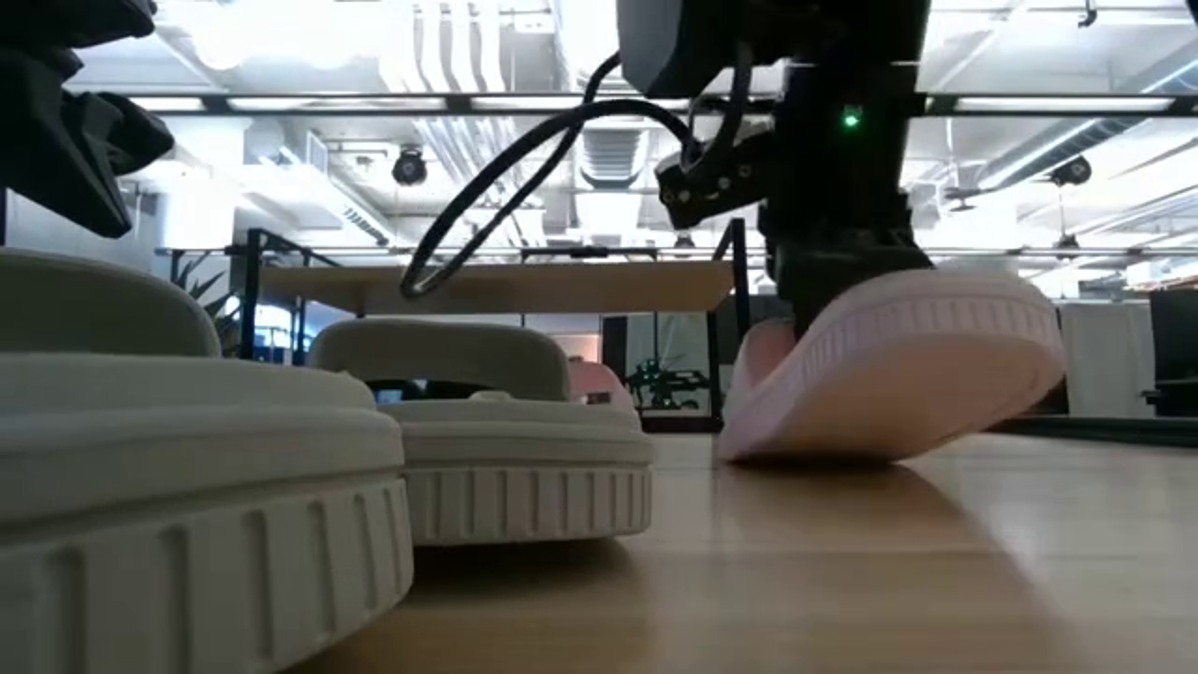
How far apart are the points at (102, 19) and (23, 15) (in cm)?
3.0
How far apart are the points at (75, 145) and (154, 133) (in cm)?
8.7
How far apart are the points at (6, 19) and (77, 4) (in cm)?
2.9
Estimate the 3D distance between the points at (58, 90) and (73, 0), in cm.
4.4
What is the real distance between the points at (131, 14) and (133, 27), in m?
0.011
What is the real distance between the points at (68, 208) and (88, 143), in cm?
4.1
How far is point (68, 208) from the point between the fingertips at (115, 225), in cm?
1.8
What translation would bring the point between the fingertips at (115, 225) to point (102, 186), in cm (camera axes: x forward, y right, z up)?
-0.3, -0.4, 1.8
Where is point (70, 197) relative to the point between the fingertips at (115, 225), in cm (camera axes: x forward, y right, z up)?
-1.0, -1.3, 1.1
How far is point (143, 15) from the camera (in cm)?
31.2
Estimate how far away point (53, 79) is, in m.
0.284
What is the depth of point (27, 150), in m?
0.281
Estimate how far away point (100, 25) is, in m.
0.311
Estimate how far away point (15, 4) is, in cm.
28.2
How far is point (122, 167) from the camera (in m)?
0.378
